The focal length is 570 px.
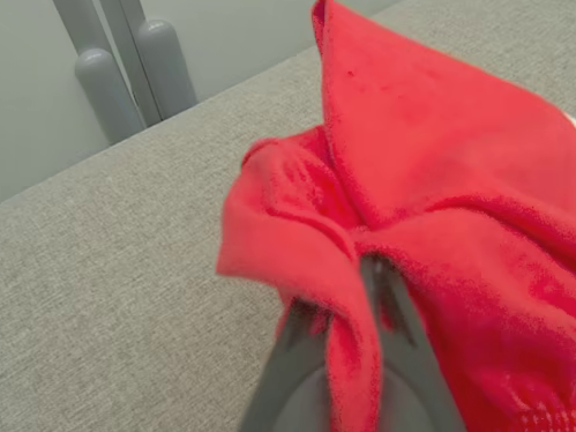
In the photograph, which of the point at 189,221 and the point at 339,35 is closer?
the point at 339,35

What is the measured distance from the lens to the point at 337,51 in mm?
143

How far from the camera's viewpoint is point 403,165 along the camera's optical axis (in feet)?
0.398

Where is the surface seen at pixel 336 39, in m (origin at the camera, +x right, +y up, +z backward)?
(0.013, 0.045, -0.146)

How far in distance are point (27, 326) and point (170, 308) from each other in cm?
6.1

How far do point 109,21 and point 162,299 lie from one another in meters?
0.425

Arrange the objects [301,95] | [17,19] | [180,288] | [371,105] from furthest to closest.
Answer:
[17,19] → [301,95] → [180,288] → [371,105]

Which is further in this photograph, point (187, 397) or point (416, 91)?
point (187, 397)

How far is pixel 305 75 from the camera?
34.2 centimetres

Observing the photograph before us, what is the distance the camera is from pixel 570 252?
0.114m

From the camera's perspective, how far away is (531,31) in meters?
0.340

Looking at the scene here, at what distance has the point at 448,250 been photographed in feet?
0.336

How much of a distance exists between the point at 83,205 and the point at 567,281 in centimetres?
24.0

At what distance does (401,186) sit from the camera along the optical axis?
11.7 centimetres

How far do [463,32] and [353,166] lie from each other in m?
0.270

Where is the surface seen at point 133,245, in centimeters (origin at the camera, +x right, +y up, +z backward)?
(-7.0, -1.3, -26.3)

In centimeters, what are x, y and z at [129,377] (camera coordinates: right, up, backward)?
(-6.0, -6.1, -21.8)

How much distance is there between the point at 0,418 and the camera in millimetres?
214

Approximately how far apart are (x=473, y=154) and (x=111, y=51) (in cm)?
54.1

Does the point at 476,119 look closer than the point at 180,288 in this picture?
Yes

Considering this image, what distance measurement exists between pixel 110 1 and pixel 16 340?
0.419 m

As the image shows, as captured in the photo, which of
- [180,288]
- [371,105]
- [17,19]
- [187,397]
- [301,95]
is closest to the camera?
[371,105]

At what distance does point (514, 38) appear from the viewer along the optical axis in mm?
337
